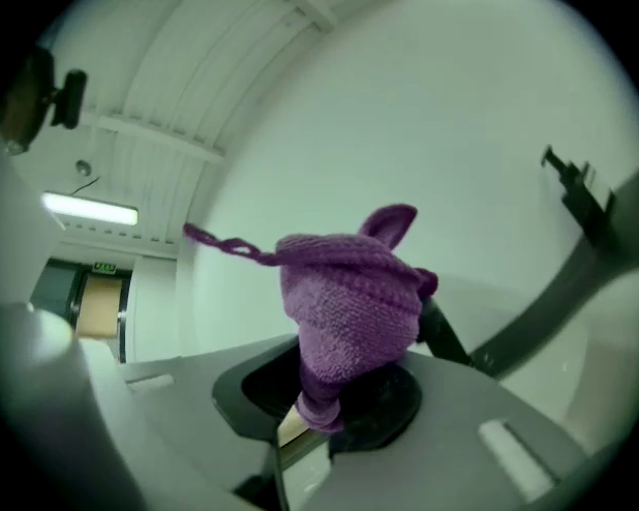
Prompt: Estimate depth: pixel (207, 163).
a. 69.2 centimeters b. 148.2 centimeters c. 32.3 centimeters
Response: b

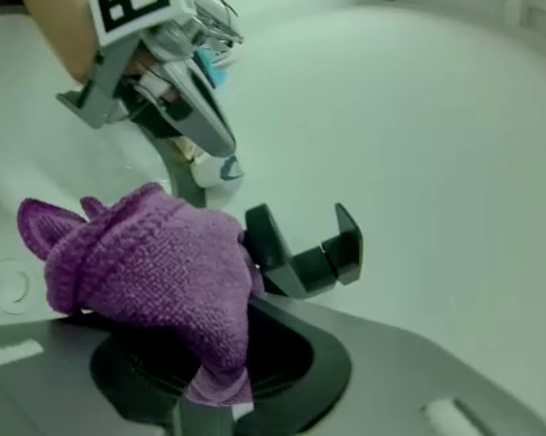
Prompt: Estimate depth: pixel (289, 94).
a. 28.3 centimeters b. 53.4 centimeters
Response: b

